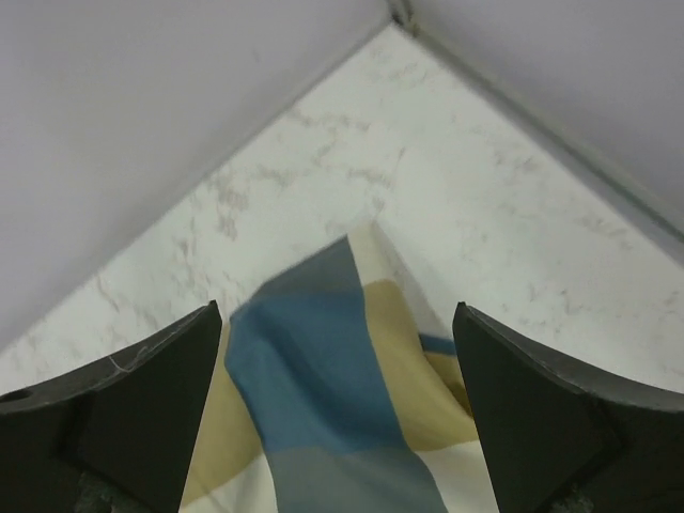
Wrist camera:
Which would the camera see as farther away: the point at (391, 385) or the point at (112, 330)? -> the point at (112, 330)
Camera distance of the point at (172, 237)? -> approximately 25.5 in
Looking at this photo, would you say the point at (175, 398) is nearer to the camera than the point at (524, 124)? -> yes
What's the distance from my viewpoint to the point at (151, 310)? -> approximately 24.1 in
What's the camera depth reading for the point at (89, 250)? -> approximately 27.0 in
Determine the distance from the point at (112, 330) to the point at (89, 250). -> approximately 5.9 in
